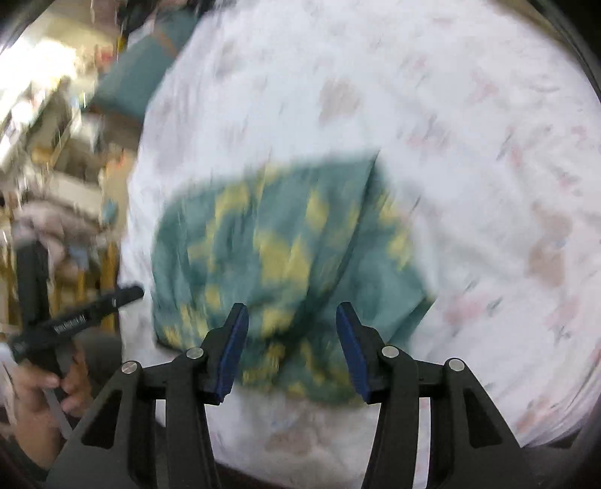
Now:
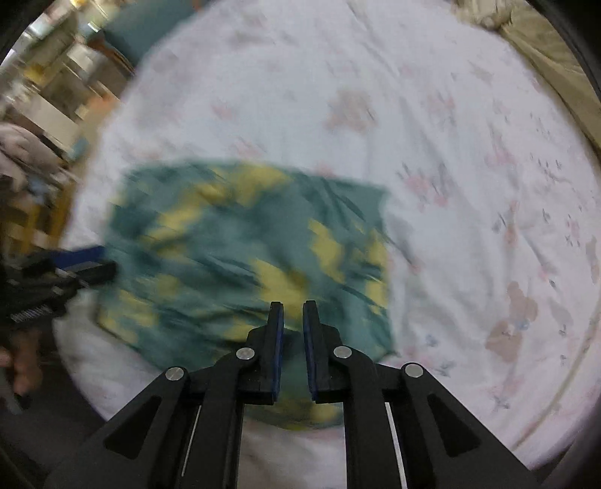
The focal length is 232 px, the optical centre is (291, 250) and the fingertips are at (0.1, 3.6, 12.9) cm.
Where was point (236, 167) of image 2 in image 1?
[253, 178]
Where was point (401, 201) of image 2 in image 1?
[403, 162]
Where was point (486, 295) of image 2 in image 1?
[511, 222]
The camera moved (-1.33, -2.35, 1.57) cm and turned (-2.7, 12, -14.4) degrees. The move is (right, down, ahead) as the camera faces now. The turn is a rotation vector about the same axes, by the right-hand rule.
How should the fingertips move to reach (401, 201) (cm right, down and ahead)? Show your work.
Match in image 1: (403, 162)
Lens distortion: too large to triangulate
Depth ≈ 17.5 cm
Right of the camera ≈ 9.2 cm
Down from the camera ≈ -4.1 cm
From the fingertips = (right, down, depth) − fingertips = (9.2, -4.1, 17.5) − (0.1, 3.6, 12.9) = (9.1, -7.7, 4.6) cm
Between the fingers? no
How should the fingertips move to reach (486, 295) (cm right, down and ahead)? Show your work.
Match in image 1: (511, 222)
Lens distortion: too large to triangulate
Depth ≈ 13.4 cm
Right of the camera ≈ 15.6 cm
Down from the camera ≈ 3.6 cm
From the fingertips = (right, down, depth) − fingertips = (15.6, 3.6, 13.4) − (0.1, 3.6, 12.9) = (15.5, 0.0, 0.5) cm
Between the fingers? no
